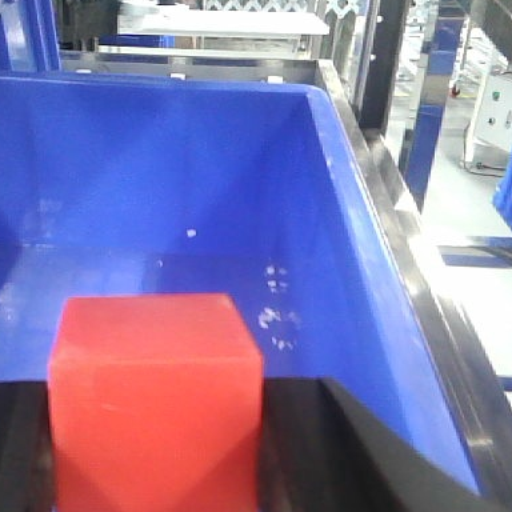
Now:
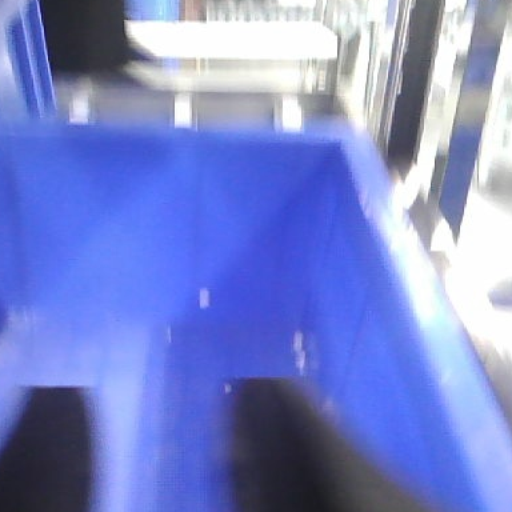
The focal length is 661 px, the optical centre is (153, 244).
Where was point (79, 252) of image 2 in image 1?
[84, 190]
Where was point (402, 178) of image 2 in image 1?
[372, 142]
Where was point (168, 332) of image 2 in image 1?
[159, 261]
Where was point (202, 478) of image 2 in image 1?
hidden
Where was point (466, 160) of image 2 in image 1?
[431, 134]
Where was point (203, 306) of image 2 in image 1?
[190, 240]
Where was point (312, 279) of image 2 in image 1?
[281, 214]
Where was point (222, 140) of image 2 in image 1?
[207, 93]
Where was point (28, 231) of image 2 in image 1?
[41, 171]
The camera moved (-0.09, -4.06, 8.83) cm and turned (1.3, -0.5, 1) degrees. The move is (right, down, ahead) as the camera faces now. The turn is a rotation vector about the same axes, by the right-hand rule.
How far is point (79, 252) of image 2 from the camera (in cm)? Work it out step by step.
In image 1: (84, 190)
Lens distortion: small
With the camera's turn undone = (84, 190) rotated by (-1.3, 0.5, -1) degrees = (89, 206)
Disparity in y = 206 - 252 = -46 px
Pixels from centre = 206 - 244 = -38 px
Depth = (focal length · move down - pixels from centre · move ahead) / disparity = (661 · (-4.06) - (-38) · 8.83) / (-46) = (-2683.66 - (-335.54)) / (-46) = -2348.12 / (-46) = 51.0 cm
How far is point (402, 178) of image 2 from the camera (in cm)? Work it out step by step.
In image 1: (372, 142)
Lens distortion: small
With the camera's turn undone = (372, 142) rotated by (-1.3, 0.5, -1) degrees = (376, 153)
Disparity in x = 376 - 402 = -26 px
Pixels from centre = 376 - 153 = 223 px
Depth = (focal length · move right - pixels from centre · move ahead) / disparity = (661 · (-0.09) - 223 · 8.83) / (-26) = (-59.49 - 1969.09) / (-26) = -2028.58 / (-26) = 78.0 cm
